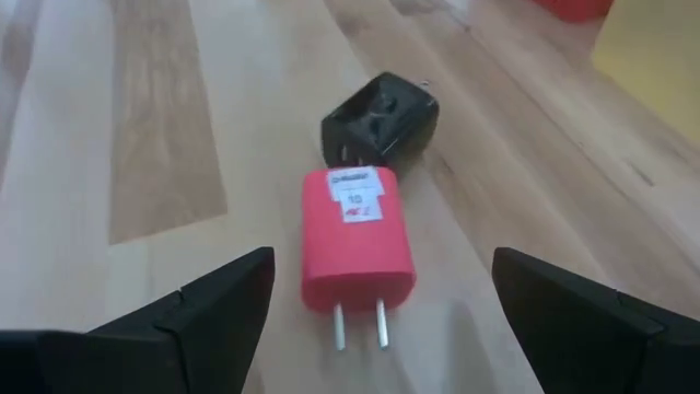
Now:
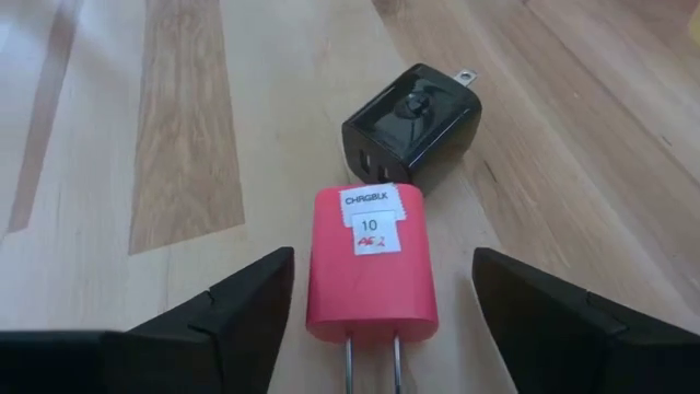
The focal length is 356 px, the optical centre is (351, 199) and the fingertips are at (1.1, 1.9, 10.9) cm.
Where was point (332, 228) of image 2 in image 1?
[321, 202]
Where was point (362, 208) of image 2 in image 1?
[347, 185]
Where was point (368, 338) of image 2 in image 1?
[356, 302]
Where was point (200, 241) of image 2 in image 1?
[184, 230]
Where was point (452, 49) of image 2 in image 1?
[408, 64]
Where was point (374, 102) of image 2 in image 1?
[349, 102]
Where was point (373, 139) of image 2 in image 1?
[351, 130]
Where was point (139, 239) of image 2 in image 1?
[120, 230]
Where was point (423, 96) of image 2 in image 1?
[393, 97]
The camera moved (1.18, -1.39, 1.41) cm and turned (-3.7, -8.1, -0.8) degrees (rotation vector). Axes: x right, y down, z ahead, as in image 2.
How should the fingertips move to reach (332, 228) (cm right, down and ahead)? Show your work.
Same point in image 1: (321, 202)
Lens distortion: small
Corrected for the turn = (321, 202) rotated by (3.7, 8.1, 0.8) degrees = (372, 179)
Parallax in y = 179 - 228 = -49 px
Pixels from centre = 179 - 199 = -20 px
Depth = (focal length * move down - pixels from centre * move ahead) / parallax = (356 * (-1.39) - (-20) * 1.41) / (-49) = (-494.84 - (-28.2)) / (-49) = -466.64 / (-49) = 9.5 cm
Right of the camera = (x - centre x) * depth / focal length = (332 - 351) * 9.5 / 356 = -0.5 cm
Down from the camera = (y - centre y) * depth / focal length = (228 - 199) * 9.5 / 356 = 0.8 cm
From the fingertips = (right, down, depth) - fingertips = (-0.5, 0.8, 9.5) - (1.1, 1.9, 10.9) = (-1.6, -1.1, -1.4) cm
Between the fingers? maybe
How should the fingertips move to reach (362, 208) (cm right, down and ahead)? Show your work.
Same point in image 1: (347, 185)
Lens distortion: small
Corrected for the turn = (347, 185) rotated by (3.7, 8.1, 0.8) degrees = (398, 162)
Parallax in y = 162 - 208 = -46 px
Pixels from centre = 162 - 199 = -37 px
Depth = (focal length * move down - pixels from centre * move ahead) / parallax = (356 * (-1.39) - (-37) * 1.41) / (-46) = (-494.84 - (-52.17)) / (-46) = -442.67 / (-46) = 9.6 cm
Right of the camera = (x - centre x) * depth / focal length = (362 - 351) * 9.6 / 356 = 0.3 cm
Down from the camera = (y - centre y) * depth / focal length = (208 - 199) * 9.6 / 356 = 0.2 cm
From the fingertips = (right, down, depth) - fingertips = (0.3, 0.2, 9.6) - (1.1, 1.9, 10.9) = (-0.8, -1.7, -1.3) cm
Between the fingers? no
